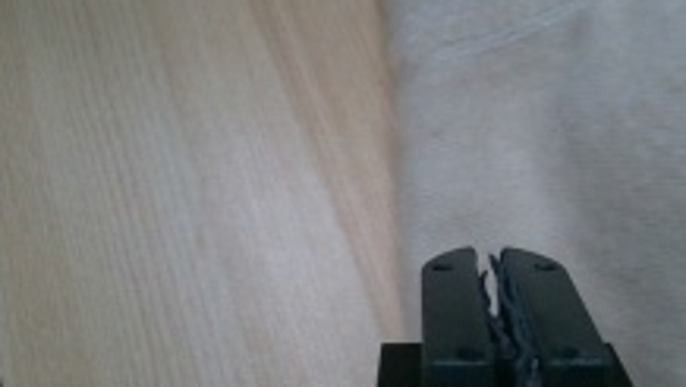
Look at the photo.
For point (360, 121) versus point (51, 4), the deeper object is point (51, 4).
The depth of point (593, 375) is 6.6 cm.
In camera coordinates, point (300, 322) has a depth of 14.1 cm.
